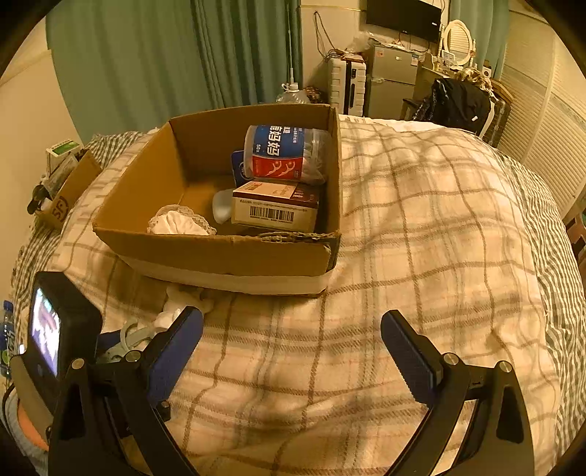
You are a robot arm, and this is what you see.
From where this photo was taken, how far away is the floss-pick jar at <286, 154> (inches)? Roughly is fine. Say it as you would aloud.
eight inches

Which lies at a shorter distance from the camera: the white lacy cloth at <180, 223> or the box at <220, 253>?
the box

Looking at this photo, would you say the barcoded carton at <275, 209> is nearer to the camera than point <245, 99>? Return a boolean.
true

is point <381, 97> behind point <249, 173> depth-wise
Return a boolean.
true

